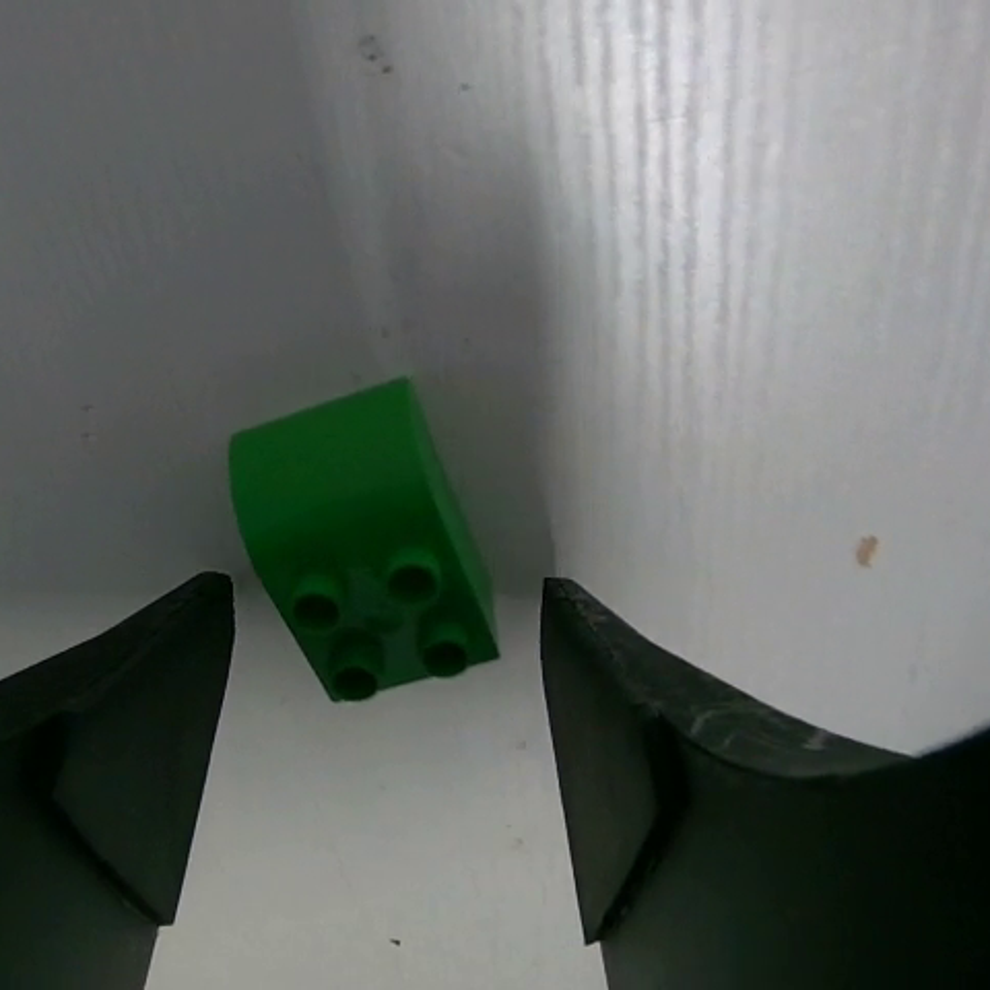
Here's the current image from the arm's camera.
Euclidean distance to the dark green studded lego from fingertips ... 24 millimetres
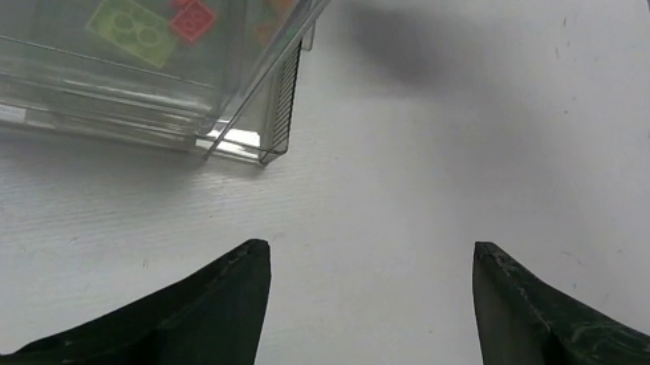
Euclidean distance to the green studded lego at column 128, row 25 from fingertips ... 228 millimetres
